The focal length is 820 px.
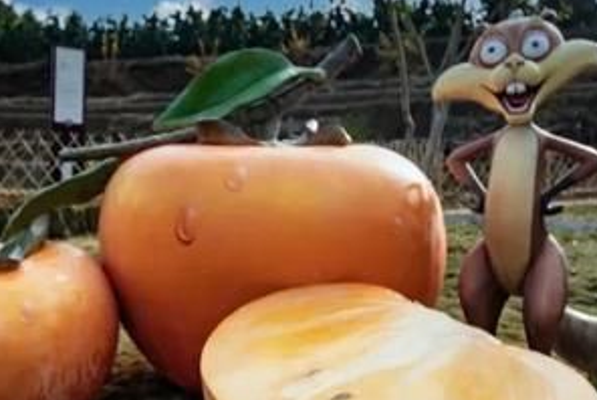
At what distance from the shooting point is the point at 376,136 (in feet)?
80.7

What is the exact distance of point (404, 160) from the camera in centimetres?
295

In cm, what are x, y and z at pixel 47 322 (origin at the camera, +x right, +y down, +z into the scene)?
(-83, 40, 266)

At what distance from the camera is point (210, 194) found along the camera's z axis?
264cm

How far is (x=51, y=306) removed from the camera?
2.70 metres

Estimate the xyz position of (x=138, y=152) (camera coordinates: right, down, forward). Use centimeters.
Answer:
(-61, -18, 311)

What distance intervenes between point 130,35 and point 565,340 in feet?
107

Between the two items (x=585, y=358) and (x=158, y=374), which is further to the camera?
(x=158, y=374)

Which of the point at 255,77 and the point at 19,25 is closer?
the point at 255,77

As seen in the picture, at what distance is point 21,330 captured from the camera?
102 inches

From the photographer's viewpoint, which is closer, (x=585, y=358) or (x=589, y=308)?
(x=585, y=358)

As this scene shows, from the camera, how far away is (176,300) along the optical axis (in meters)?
2.72

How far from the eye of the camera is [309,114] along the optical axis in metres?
25.2

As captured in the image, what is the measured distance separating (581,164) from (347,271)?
88 cm

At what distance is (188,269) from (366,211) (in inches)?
23.8

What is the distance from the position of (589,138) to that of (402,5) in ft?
35.7

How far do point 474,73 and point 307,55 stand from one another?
2596 centimetres

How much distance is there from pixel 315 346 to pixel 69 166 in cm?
1071

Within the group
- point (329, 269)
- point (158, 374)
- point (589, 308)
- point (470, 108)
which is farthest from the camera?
point (470, 108)

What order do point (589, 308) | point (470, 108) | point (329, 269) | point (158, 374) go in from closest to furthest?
1. point (329, 269)
2. point (158, 374)
3. point (589, 308)
4. point (470, 108)

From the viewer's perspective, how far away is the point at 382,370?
191 cm

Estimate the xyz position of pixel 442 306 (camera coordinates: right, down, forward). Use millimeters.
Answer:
(868, 643, 5014)

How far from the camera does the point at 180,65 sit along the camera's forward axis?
1248 inches
